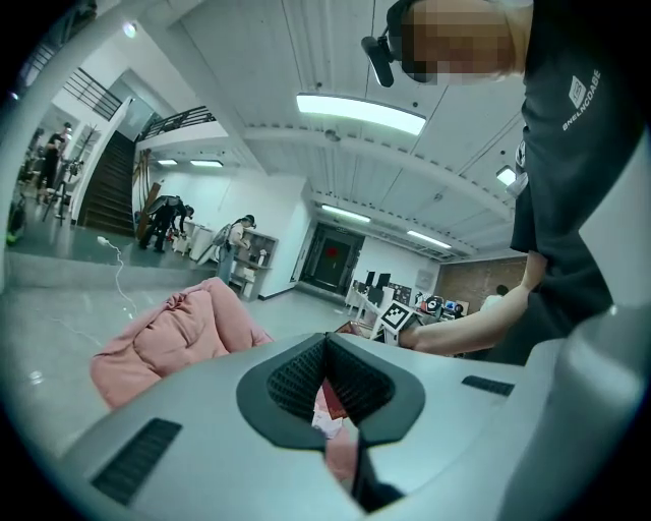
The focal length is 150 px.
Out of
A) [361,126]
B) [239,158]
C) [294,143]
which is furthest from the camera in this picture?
[239,158]

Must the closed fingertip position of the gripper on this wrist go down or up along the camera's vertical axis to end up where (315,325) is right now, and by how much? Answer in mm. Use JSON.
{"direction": "down", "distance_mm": 1250}

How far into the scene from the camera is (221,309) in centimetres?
52.5

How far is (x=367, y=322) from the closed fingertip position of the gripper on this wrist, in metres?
3.312

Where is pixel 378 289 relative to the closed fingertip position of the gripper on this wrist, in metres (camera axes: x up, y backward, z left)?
(-0.462, -2.366, -0.911)

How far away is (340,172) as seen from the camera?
296.2cm

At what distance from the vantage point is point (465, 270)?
3883 mm

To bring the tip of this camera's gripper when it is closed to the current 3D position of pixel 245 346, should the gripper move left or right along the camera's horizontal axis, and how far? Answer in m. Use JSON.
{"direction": "left", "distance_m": 0.344}

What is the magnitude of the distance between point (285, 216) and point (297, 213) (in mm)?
392

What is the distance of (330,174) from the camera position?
3138 millimetres

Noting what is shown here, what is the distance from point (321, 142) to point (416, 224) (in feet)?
10.973

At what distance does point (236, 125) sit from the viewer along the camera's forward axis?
6.351 ft

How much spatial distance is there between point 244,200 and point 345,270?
12.913ft

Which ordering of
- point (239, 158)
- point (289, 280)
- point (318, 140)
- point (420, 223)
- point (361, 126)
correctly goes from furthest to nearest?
point (289, 280)
point (420, 223)
point (239, 158)
point (318, 140)
point (361, 126)

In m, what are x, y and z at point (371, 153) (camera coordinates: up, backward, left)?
(1.534, -1.931, -0.693)

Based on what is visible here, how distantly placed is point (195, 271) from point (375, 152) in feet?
11.893

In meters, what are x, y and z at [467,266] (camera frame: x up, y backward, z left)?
(-0.232, -3.850, -4.537)

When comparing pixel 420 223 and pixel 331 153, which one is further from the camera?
pixel 420 223

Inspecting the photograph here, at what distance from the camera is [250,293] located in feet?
9.291

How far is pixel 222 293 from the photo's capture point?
56.2cm

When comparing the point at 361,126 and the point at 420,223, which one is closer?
the point at 361,126

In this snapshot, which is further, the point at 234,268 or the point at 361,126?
the point at 234,268

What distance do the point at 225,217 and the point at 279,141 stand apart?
222.7cm

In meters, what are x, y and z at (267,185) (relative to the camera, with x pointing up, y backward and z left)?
(1.791, -3.448, 1.392)

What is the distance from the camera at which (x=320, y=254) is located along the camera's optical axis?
574.1 cm

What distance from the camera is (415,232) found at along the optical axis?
3.597 meters

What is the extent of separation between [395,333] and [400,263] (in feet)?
18.082
